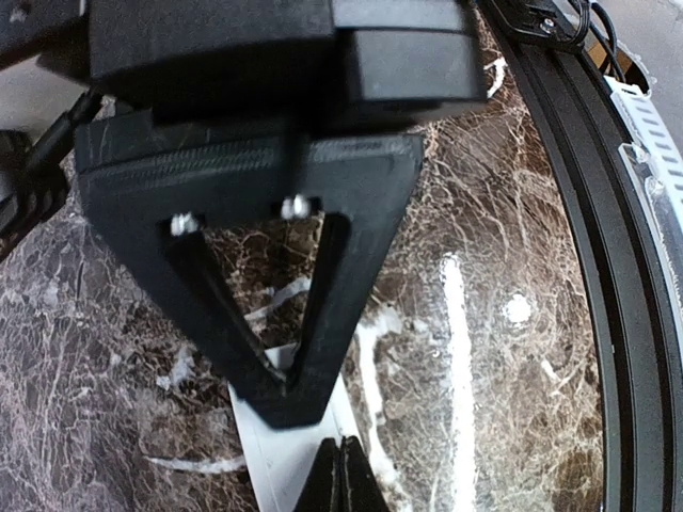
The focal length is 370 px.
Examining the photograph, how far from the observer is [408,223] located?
0.148m

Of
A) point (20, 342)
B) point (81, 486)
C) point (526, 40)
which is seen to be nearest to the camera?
point (81, 486)

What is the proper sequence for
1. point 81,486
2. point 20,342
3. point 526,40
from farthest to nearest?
point 526,40
point 20,342
point 81,486

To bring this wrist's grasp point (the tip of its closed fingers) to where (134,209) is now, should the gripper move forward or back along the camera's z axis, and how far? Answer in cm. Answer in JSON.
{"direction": "back", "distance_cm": 3.5}

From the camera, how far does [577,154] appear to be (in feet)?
0.540

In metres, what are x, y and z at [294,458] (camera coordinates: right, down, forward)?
(-0.011, 0.058, 0.095)

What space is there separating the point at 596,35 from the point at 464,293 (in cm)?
27.2

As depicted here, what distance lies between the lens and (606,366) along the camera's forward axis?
0.121m

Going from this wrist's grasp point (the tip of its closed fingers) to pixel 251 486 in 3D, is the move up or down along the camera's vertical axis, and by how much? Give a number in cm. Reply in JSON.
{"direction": "down", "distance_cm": 2.6}

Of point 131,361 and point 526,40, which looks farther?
point 526,40

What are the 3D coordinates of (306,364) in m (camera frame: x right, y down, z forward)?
(-0.006, 0.026, 0.085)

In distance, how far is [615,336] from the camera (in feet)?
0.413

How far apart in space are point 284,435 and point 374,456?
36mm

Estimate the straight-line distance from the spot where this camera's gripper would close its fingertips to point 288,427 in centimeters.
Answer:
1.6

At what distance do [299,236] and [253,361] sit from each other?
0.072m

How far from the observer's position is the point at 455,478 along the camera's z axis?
0.109 m

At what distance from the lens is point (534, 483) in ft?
0.345

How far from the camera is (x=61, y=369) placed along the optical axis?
0.124m

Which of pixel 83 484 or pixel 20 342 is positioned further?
pixel 20 342

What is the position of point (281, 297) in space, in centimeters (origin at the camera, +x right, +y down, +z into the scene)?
(-1.9, 1.5, 13.7)

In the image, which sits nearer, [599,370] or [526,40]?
[599,370]

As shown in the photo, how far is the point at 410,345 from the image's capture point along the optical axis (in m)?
0.129

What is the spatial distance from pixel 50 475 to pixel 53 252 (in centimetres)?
10.6

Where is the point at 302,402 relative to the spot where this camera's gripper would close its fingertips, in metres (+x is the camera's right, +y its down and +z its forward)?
(-0.010, -0.016, -0.001)

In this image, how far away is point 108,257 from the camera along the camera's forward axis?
0.144 m

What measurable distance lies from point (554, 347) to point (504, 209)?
0.209 ft

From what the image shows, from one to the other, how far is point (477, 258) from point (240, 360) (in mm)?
103
